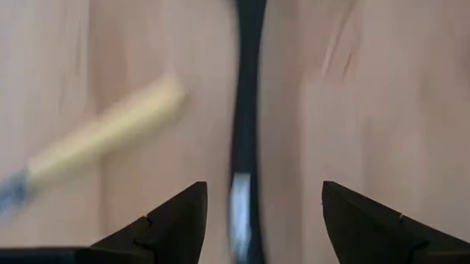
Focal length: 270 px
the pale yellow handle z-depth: 17.2 cm
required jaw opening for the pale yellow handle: 2.1 cm
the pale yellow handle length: 11.5 cm
